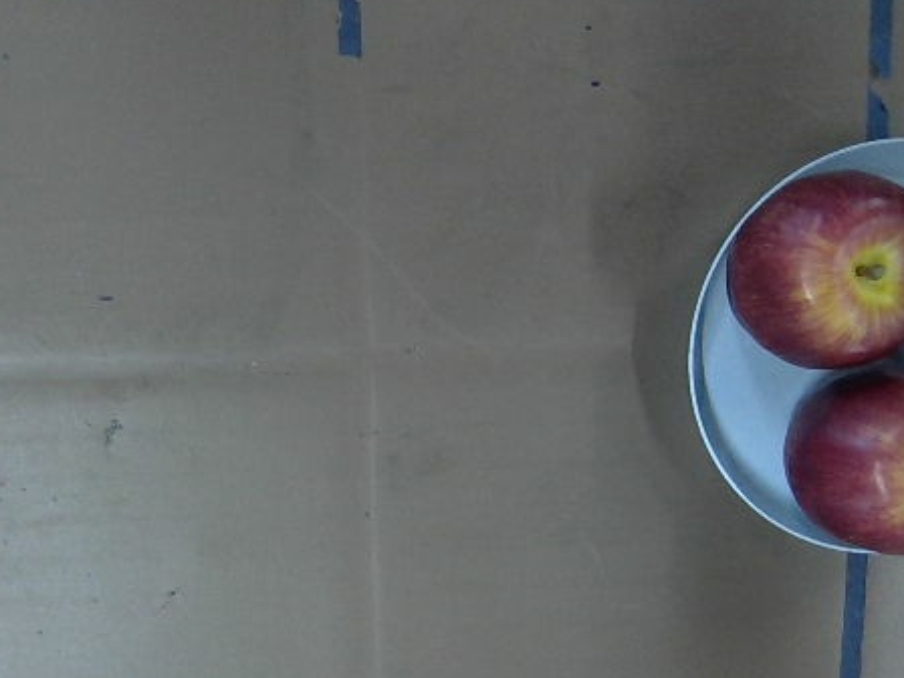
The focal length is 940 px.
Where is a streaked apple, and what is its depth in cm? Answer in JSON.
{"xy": [838, 263], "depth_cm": 35.2}
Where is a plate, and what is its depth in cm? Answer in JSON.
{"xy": [747, 390], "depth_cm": 41.8}
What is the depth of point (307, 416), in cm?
43.0
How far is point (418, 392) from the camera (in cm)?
42.8
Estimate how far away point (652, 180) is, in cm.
41.4
